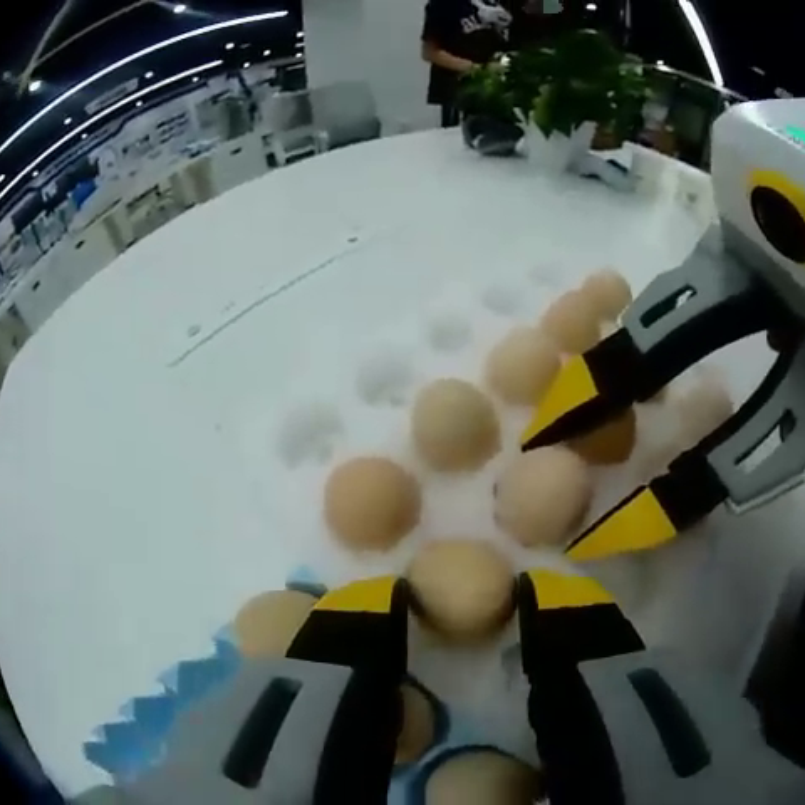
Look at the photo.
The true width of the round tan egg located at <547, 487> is 1.6in.
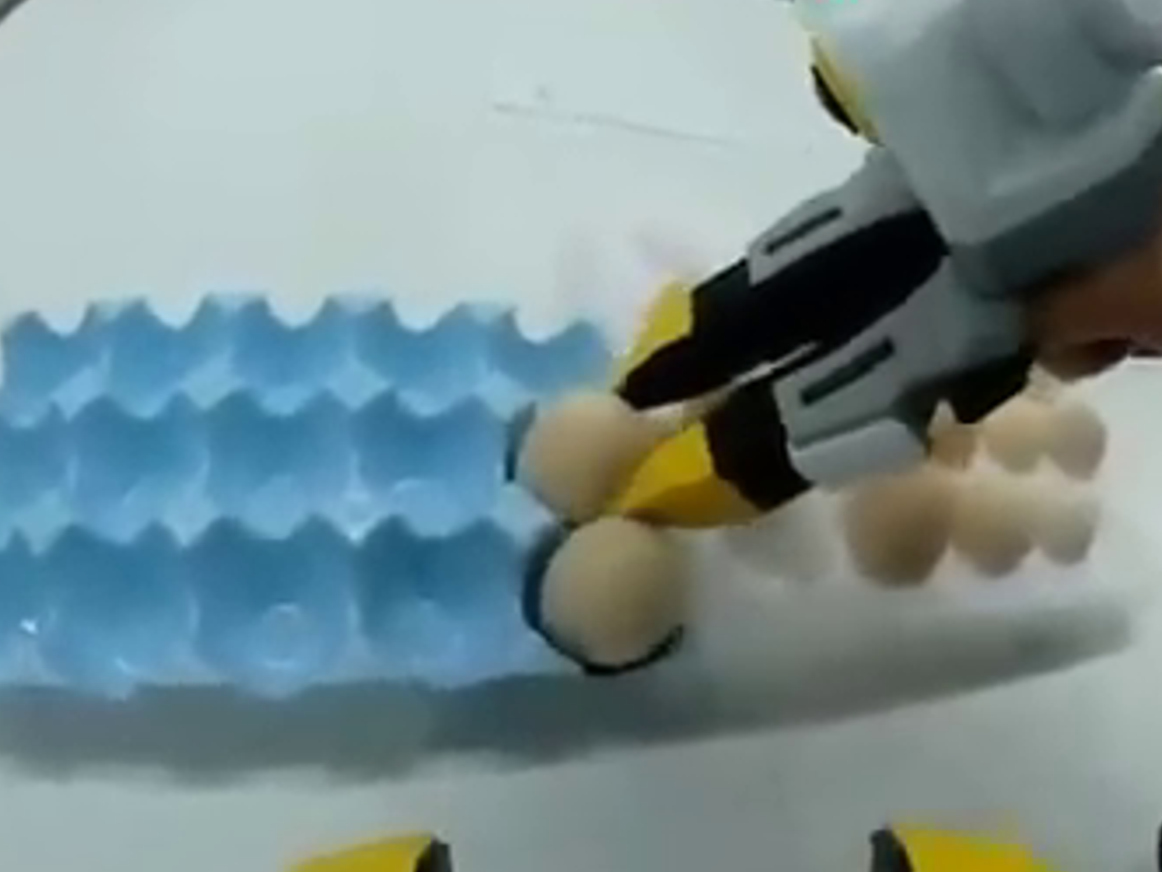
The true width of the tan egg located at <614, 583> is 1.6in.
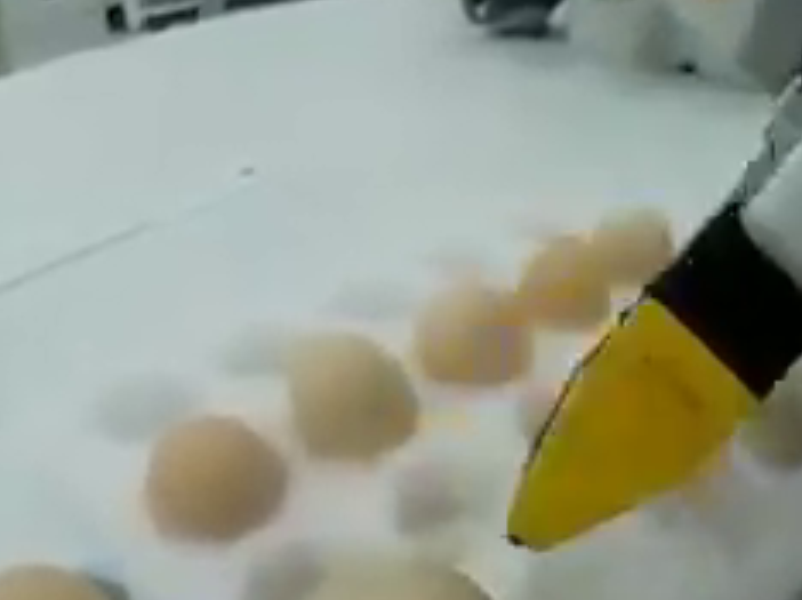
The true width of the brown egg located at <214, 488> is 1.6in.
